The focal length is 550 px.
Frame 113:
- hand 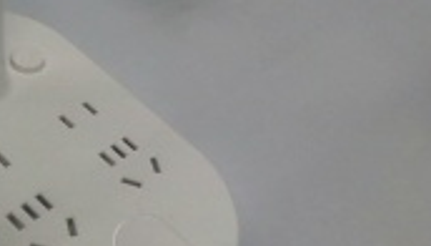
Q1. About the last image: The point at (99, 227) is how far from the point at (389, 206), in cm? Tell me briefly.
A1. Just about 15.7 centimeters.

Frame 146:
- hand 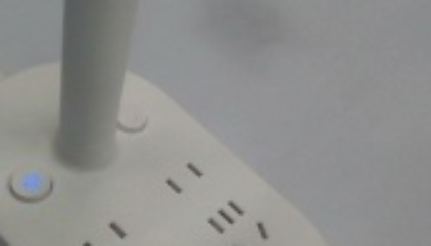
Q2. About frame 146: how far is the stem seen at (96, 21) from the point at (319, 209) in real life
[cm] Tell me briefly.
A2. Around 15.8 centimeters, point to point.

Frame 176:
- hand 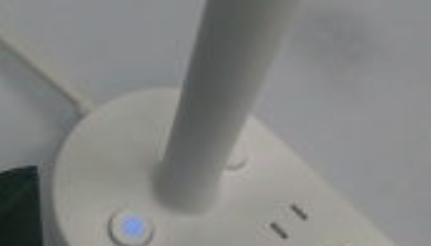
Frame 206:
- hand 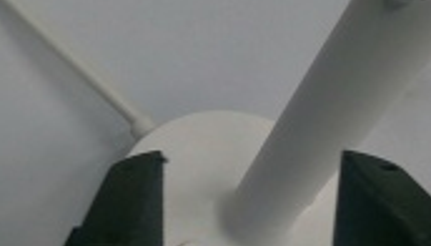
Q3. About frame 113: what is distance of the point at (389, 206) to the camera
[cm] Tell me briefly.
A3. Maybe 27.9 centimeters.

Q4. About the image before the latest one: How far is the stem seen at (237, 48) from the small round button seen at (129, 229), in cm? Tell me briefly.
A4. About 8.6 centimeters, straight-line.

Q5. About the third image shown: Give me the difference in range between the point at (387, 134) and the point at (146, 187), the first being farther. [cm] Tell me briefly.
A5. Roughly 8.6 centimeters farther from the camera.

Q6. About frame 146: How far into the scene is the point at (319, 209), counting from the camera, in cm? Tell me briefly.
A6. The depth is 27.1 centimeters.

